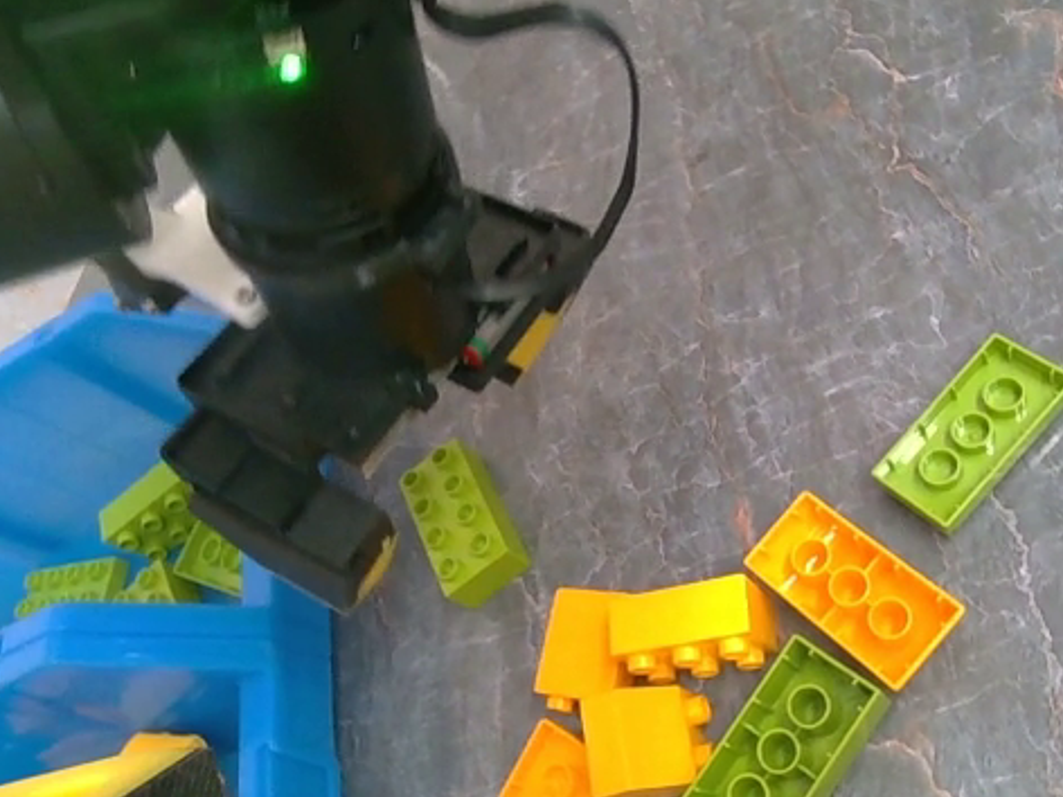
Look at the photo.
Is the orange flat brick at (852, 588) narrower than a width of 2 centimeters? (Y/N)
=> N
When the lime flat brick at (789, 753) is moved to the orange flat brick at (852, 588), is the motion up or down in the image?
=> Up
